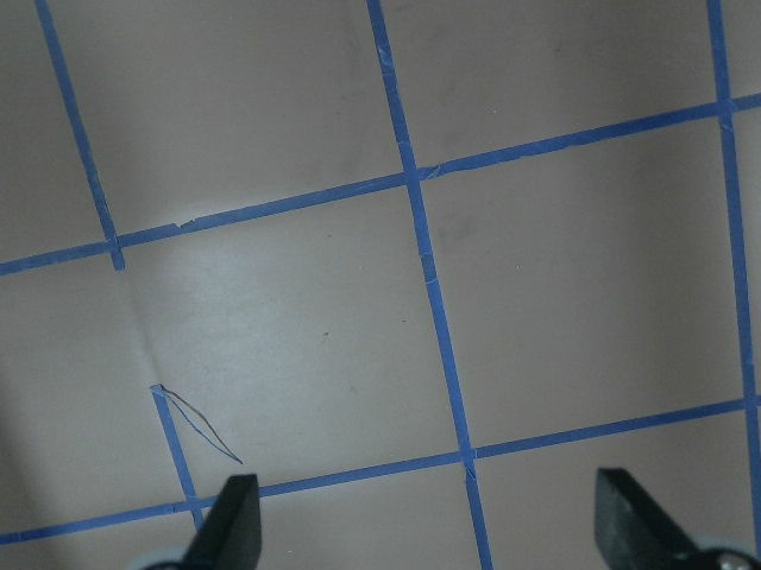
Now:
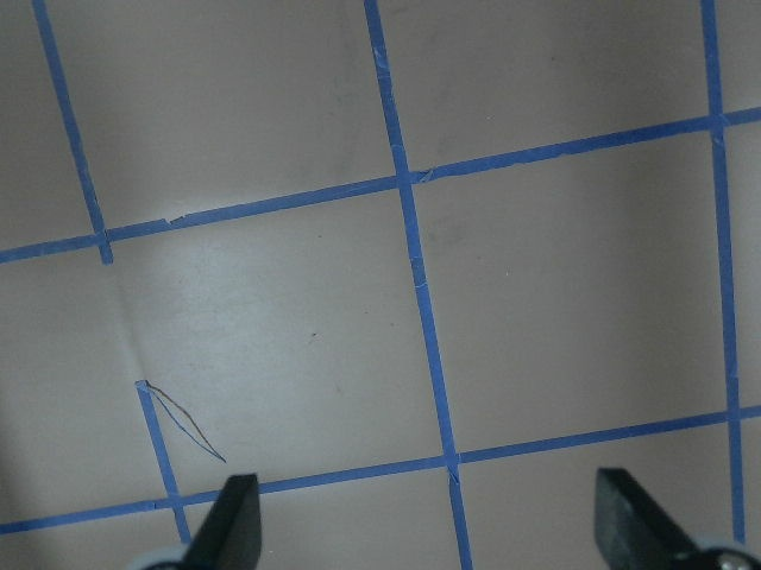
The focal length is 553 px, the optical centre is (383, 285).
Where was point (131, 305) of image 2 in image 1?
[144, 310]
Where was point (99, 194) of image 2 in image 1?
[109, 200]
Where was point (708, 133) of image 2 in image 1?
[716, 119]
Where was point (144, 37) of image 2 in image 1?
[149, 43]
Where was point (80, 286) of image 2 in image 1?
[93, 293]
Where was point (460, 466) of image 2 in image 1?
[476, 461]
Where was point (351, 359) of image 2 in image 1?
[364, 357]
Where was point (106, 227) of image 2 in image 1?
[117, 233]
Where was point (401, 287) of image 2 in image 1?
[412, 284]
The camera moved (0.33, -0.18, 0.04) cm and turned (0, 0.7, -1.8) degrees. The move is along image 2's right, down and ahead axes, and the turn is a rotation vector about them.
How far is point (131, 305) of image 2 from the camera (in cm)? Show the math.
Same point in image 1: (144, 310)
Lens distortion: small
With the camera's turn undone = (144, 310) rotated by (0, -0.7, 1.8) degrees = (135, 302)
Shift in x = 135 − 131 = 4 px, too small to triangulate
Estimated depth ≈ 45.4 cm
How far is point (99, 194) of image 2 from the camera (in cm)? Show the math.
Same point in image 1: (109, 200)
Lens distortion: small
With the camera's turn undone = (109, 200) rotated by (0, -0.7, 1.8) degrees = (103, 191)
Shift in x = 103 − 99 = 4 px, too small to triangulate
Estimated depth ≈ 43.6 cm
